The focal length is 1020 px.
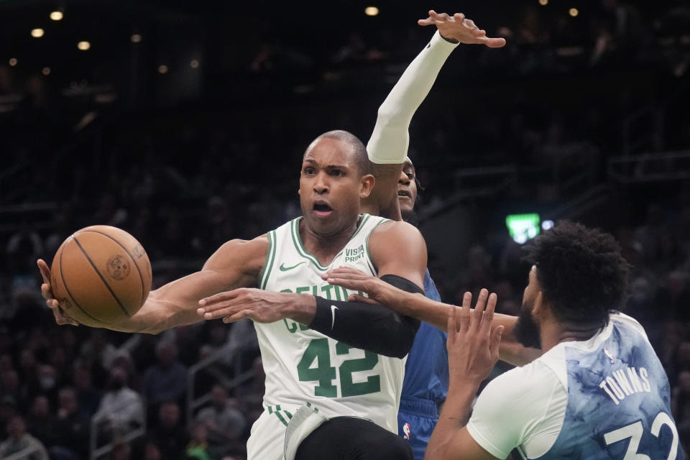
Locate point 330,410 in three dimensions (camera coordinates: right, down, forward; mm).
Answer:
(-54, 689, 3895)

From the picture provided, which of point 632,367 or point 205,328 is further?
point 205,328

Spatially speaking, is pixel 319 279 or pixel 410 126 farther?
pixel 410 126

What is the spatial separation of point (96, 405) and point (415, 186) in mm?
7110

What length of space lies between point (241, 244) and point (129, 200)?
12.4 metres

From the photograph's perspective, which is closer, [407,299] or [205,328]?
[407,299]

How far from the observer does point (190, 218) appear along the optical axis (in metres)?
15.2

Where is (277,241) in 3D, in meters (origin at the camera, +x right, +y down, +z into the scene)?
(-0.29, 0.05, 4.33)

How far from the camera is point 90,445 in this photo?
10805mm

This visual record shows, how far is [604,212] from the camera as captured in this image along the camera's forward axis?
13.1m

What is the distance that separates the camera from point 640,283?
10.3 meters

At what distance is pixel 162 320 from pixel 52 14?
17.3 meters

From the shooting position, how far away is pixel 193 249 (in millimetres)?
14211

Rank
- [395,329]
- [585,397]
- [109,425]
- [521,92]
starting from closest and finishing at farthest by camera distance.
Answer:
[585,397] < [395,329] < [109,425] < [521,92]

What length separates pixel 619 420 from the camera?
3193mm

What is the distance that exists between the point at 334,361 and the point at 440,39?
170 centimetres

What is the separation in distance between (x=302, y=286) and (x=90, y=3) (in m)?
15.8

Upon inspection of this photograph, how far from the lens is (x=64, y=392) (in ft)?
37.0

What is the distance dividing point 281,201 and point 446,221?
2680mm

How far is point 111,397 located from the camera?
449 inches

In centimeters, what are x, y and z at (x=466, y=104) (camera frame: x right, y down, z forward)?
(197, -204, 1656)

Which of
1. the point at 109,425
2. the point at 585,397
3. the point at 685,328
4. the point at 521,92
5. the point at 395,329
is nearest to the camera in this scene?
the point at 585,397

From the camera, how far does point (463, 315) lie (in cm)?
359
